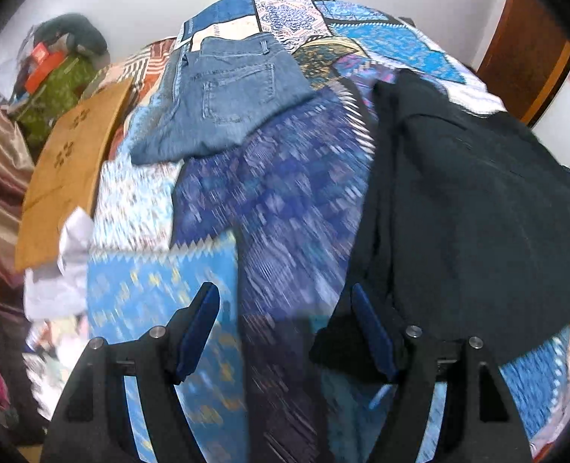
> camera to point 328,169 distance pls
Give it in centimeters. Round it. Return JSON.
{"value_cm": 15}
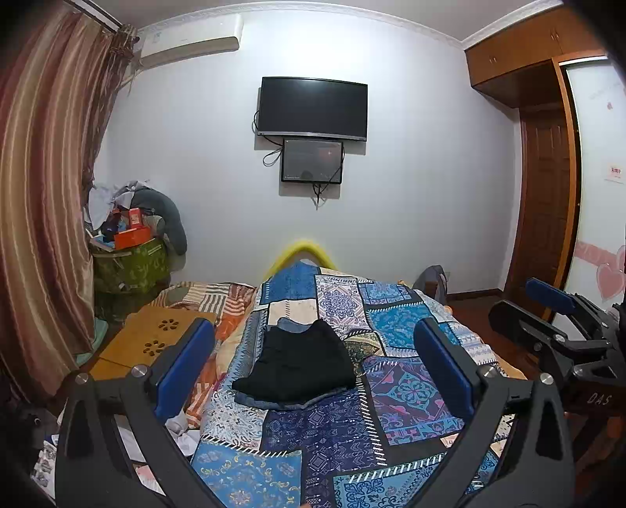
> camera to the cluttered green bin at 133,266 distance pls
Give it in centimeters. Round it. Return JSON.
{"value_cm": 115}
